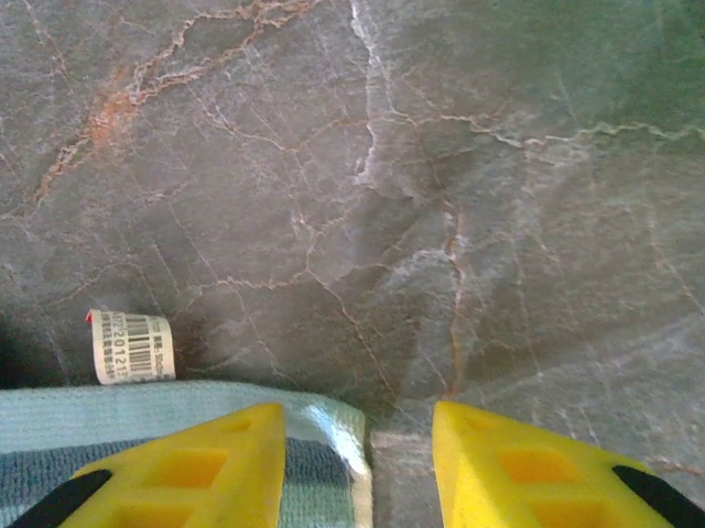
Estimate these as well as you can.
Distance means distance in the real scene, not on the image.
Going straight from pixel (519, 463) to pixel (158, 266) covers 8.9 centimeters.
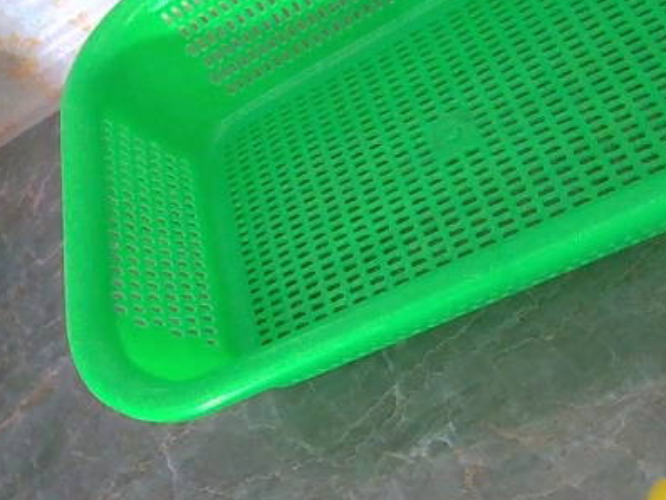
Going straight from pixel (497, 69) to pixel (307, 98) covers 11.9 centimeters.
